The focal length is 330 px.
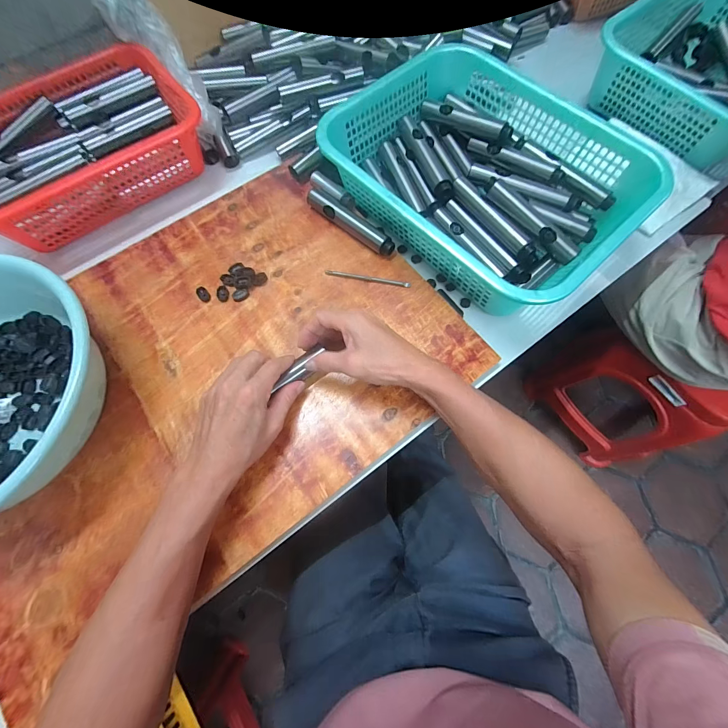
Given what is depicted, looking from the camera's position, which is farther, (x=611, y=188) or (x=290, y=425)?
(x=611, y=188)

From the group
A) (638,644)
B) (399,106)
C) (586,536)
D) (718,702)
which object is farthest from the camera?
(399,106)

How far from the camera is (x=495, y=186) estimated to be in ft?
1.417

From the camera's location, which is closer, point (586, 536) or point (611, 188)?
point (586, 536)

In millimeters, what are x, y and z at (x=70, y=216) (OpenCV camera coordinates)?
(-408, -205, 456)

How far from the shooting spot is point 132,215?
0.515 metres

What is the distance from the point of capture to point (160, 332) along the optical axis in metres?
0.431

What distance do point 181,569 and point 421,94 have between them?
685 millimetres

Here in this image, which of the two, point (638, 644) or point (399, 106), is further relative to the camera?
point (399, 106)

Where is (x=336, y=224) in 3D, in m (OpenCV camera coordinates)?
(-0.041, -0.206, 0.483)

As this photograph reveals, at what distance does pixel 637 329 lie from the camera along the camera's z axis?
2.087ft

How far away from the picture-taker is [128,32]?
495mm

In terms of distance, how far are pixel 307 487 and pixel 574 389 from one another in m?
1.066

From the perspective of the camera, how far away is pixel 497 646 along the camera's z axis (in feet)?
1.240

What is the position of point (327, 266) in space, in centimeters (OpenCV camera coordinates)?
(-5.1, -13.8, 46.4)

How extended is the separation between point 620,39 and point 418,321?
0.573 meters

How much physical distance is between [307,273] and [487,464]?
1.094 feet

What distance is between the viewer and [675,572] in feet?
2.944

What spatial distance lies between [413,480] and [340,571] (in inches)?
8.80

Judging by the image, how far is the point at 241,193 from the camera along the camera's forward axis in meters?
0.511

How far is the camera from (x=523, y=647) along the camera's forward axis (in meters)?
0.393

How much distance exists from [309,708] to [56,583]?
301mm

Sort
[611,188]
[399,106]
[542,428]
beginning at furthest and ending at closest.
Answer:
[542,428] → [399,106] → [611,188]
